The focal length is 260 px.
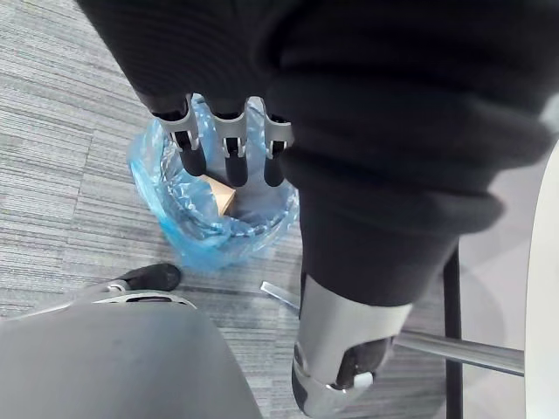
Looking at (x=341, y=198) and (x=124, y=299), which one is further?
(x=124, y=299)

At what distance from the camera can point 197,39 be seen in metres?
0.06

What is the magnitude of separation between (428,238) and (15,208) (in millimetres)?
643

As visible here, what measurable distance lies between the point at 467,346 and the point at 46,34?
3.148 ft

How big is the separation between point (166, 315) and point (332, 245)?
13.5 centimetres

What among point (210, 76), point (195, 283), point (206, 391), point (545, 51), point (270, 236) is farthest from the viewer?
point (195, 283)

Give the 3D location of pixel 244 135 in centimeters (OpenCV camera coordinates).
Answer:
(-2.4, -4.7, 15.1)

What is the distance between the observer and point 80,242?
0.49m

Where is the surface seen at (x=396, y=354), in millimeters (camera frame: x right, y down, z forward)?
(315, 393, 758)

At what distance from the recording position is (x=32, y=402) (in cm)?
8.4

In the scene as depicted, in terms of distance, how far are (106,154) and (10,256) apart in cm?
23.7

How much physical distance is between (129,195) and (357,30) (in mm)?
589

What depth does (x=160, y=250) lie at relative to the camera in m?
0.55

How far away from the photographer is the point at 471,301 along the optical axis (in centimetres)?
84.4

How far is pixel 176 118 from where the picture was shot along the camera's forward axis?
12.3 cm

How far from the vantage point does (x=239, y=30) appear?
0.184 ft

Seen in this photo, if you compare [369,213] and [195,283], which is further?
[195,283]

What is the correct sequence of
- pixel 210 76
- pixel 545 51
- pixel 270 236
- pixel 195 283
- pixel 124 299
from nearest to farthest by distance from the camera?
pixel 545 51
pixel 210 76
pixel 124 299
pixel 270 236
pixel 195 283

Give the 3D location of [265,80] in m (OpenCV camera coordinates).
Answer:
(-0.005, -0.035, 0.068)

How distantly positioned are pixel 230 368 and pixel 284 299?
49.8cm

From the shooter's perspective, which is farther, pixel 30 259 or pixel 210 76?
pixel 30 259

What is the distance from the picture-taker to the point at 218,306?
58.2cm

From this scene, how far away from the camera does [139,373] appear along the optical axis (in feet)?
0.35
